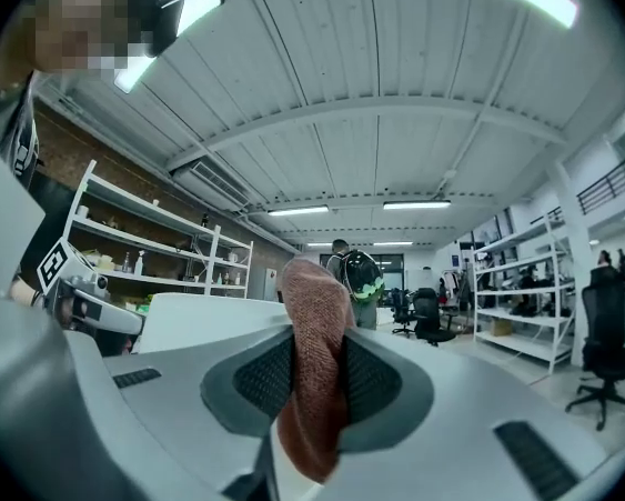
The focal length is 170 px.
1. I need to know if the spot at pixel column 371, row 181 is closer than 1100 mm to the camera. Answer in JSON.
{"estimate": false}
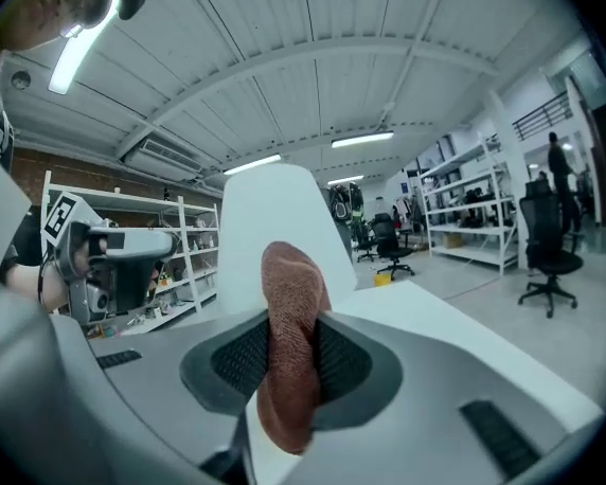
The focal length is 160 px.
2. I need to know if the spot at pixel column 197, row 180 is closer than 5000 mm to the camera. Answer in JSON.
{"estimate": true}
